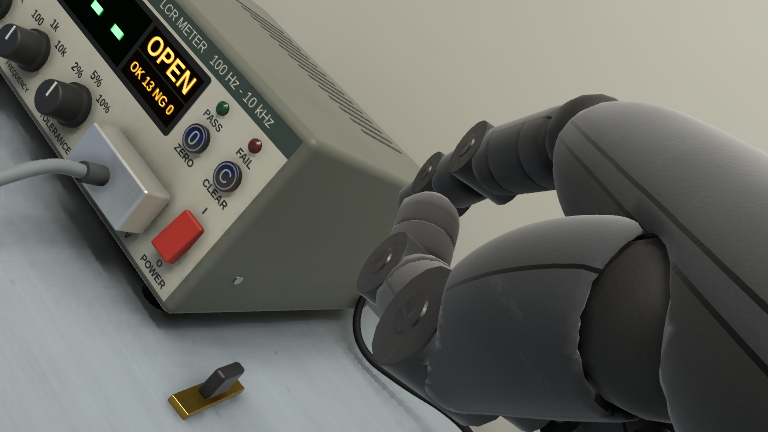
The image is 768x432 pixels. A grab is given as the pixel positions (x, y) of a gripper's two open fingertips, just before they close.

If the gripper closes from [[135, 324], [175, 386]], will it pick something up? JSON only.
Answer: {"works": false, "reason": "misses"}

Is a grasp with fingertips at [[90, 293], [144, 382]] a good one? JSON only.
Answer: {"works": false, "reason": "misses"}

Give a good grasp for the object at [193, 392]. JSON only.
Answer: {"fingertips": [[193, 368], [232, 415]]}

